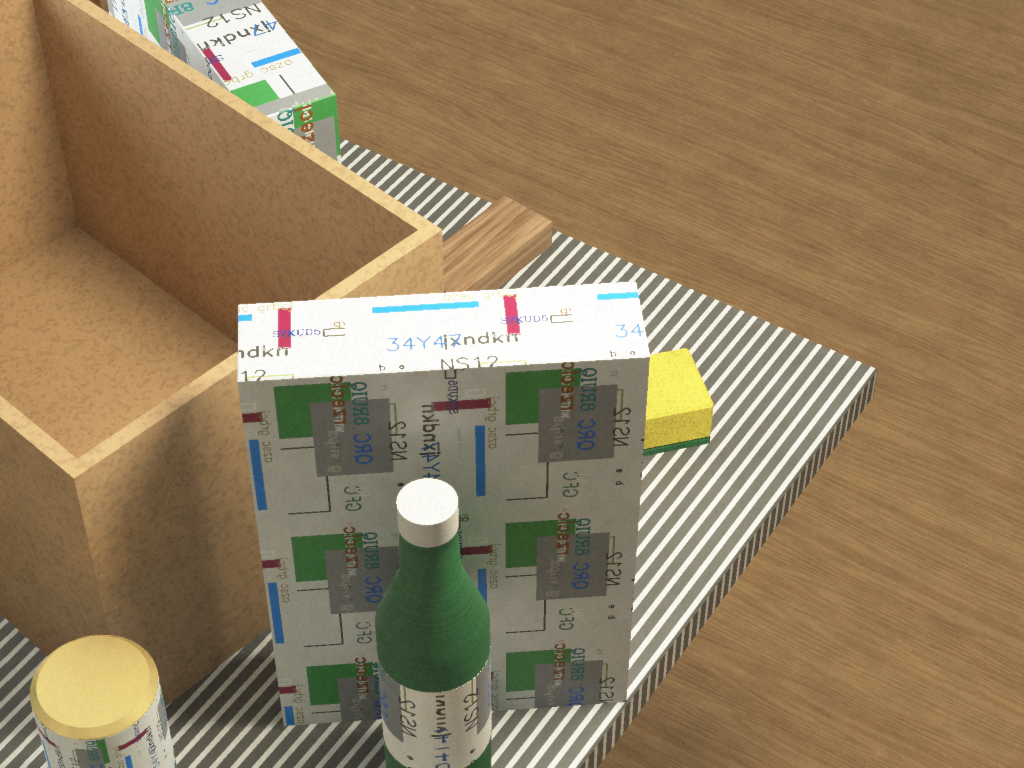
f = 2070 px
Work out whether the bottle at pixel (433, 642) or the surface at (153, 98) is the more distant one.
the surface at (153, 98)

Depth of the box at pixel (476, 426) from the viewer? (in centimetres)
Roughly 102.6 cm from the viewpoint.

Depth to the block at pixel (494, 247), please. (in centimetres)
That's 144.5 cm.

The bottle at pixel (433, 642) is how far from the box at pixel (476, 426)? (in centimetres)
About 11.4 cm, straight-line.

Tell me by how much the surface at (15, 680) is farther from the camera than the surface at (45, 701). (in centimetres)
About 15.9 cm further away.

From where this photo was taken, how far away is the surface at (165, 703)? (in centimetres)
Roughly 120.1 cm.

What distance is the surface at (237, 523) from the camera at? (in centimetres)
Approximately 116.2 cm.

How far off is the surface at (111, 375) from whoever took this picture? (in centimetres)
Depth: 138.8 cm.

